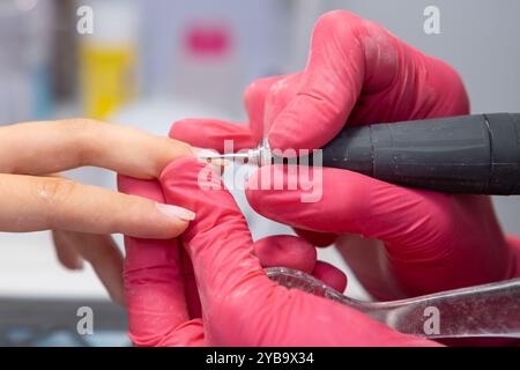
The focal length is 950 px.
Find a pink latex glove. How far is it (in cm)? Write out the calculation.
Position in the image: (228, 281)
Edge pixels: (128, 237), (436, 343)
Span in the image = √((436 − 128)² + (343 − 237)²) = 326 px
Real span ≈ 10.4 cm
Distance = focal length × real span / span in the image = 950 × 10.4 / 326 = 30.3 cm
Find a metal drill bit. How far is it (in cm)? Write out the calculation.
Position in the image: (245, 156)
Edge pixels: (198, 157), (270, 154)
Span in the image = √((270 − 198)² + (157 − 154)²) = 72 px
Real span ≈ 2.4 cm
Distance = focal length × real span / span in the image = 950 × 2.4 / 72 = 31.7 cm
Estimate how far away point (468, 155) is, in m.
0.307
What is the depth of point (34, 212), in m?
0.312
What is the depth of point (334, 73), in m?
0.317
